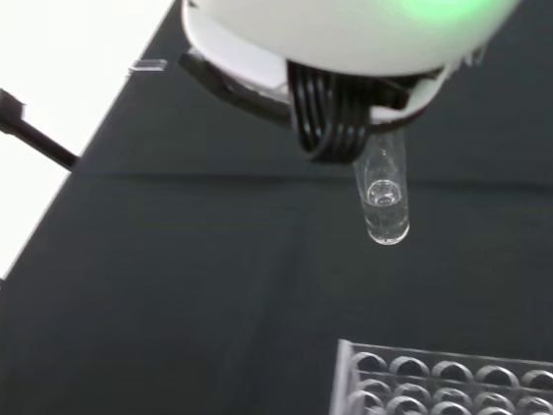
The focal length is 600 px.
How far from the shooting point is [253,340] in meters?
0.465

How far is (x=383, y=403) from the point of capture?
40.5 centimetres

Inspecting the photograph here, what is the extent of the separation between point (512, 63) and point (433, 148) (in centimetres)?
13.9

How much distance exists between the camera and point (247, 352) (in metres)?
0.459

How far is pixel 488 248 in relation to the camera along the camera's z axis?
476 mm

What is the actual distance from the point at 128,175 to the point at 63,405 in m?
0.248

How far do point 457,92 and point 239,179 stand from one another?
0.763 feet

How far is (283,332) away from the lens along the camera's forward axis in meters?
0.464

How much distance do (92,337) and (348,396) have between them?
22.3 centimetres

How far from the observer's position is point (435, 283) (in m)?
0.465

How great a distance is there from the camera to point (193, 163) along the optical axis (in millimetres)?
615

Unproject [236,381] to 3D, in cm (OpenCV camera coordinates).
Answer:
(-3.0, 13.0, 44.6)

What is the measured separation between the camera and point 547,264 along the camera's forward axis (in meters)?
0.456

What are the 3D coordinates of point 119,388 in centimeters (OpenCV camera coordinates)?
(-12.1, 14.0, 46.2)

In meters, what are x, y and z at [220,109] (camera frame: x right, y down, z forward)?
(-0.062, -0.108, 0.665)

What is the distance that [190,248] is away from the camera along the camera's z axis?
0.541 meters

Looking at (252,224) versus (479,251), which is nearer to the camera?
(479,251)

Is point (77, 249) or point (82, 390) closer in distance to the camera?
point (82, 390)

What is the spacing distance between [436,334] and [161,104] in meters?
0.414

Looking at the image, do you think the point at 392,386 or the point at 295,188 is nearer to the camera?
the point at 392,386

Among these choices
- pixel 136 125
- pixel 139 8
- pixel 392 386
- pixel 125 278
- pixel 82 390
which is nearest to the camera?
pixel 392 386

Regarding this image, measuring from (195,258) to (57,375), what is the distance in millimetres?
146

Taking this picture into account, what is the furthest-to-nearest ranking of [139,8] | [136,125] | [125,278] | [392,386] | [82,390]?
[139,8]
[136,125]
[125,278]
[82,390]
[392,386]
